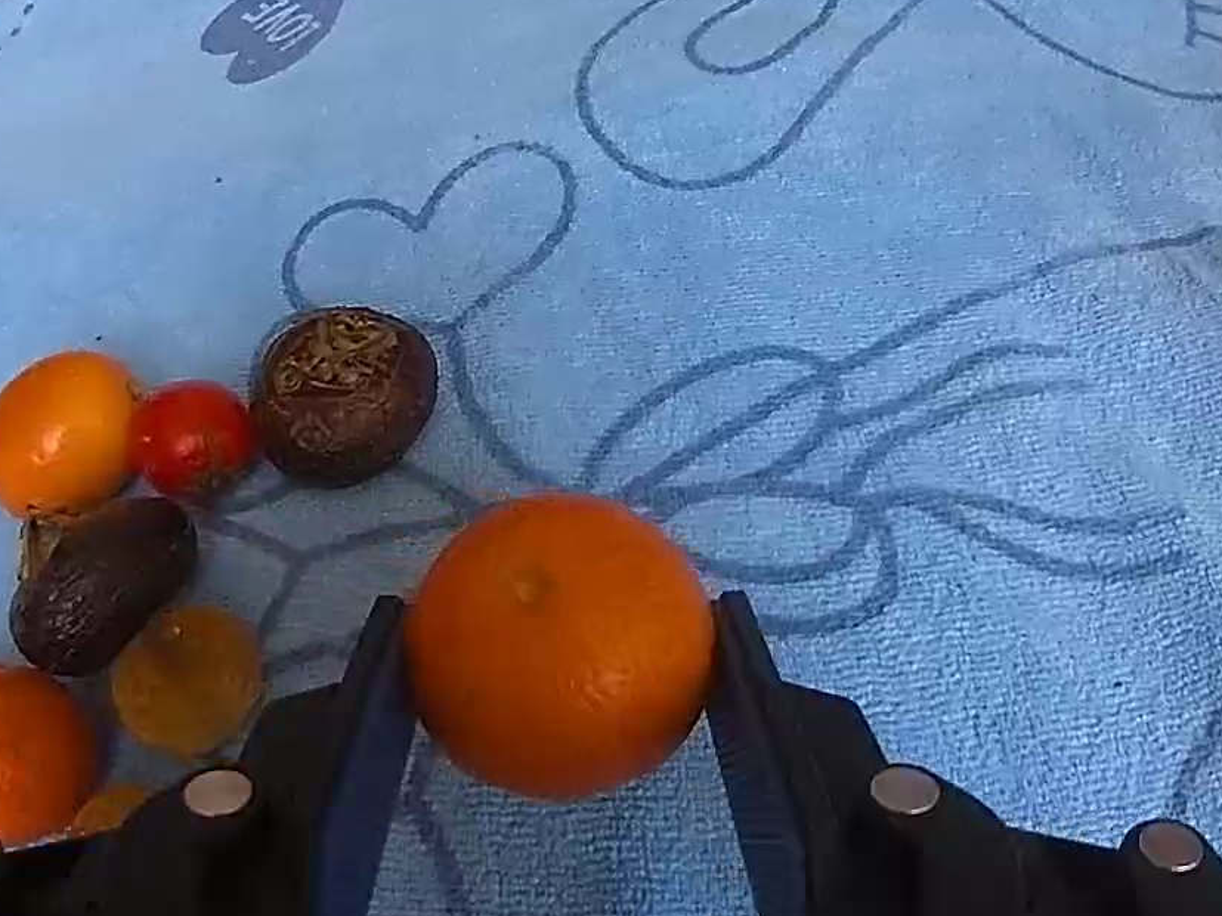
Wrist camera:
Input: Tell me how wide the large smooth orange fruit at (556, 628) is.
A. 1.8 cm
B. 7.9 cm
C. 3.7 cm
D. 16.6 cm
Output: C
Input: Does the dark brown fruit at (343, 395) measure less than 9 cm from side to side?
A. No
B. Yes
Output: B
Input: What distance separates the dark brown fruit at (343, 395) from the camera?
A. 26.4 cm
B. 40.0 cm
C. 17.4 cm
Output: C
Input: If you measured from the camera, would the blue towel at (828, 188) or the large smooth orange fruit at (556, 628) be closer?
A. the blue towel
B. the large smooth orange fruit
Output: B
